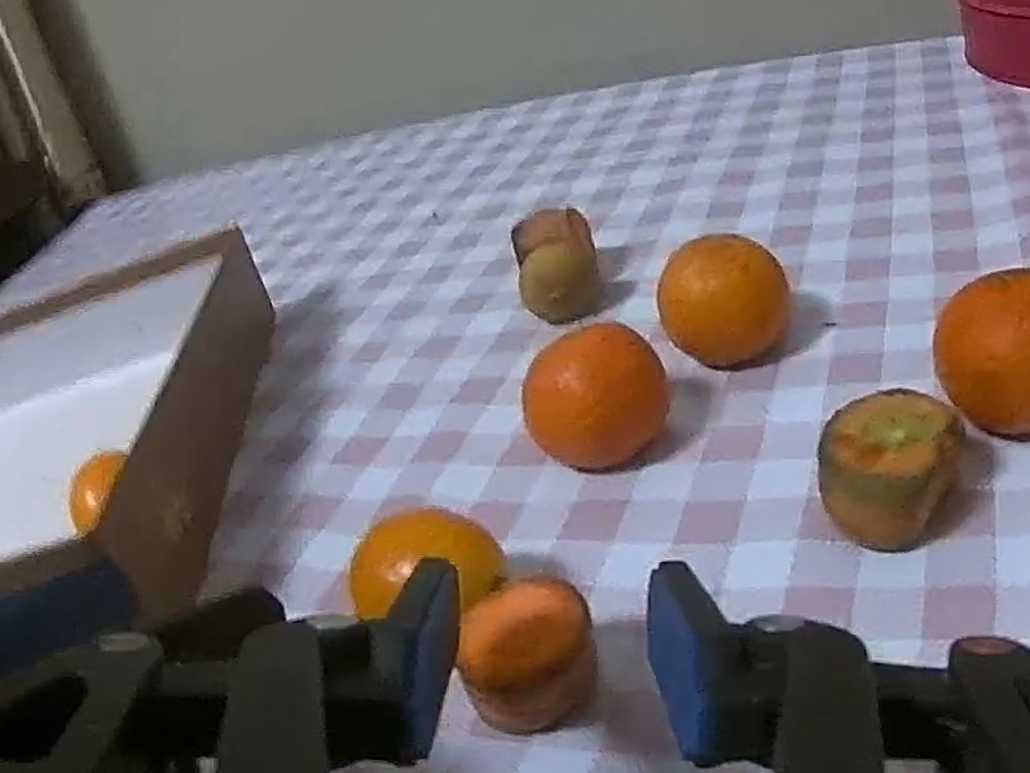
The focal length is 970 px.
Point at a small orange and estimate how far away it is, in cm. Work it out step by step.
Pixel: (720, 289)
Opposite edges: (723, 235), (723, 368)
Size in the image = 368 - 235 = 133 px
True size ~ 3.7 cm
Distance = focal length * true size / size in the image = 970 * 3.7 / 133 = 27.0 cm
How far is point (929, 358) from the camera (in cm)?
24.7
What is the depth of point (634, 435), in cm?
24.0
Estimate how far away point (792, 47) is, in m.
0.551
